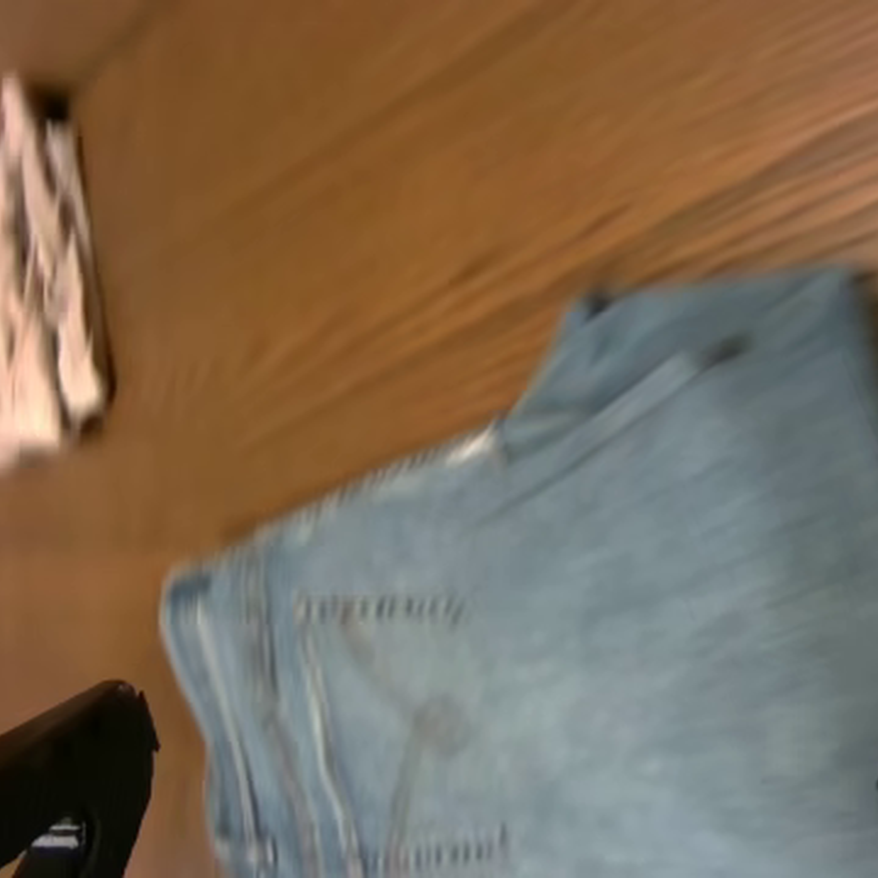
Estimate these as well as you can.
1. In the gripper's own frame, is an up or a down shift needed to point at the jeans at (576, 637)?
down
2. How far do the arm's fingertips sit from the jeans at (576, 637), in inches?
7.0 in
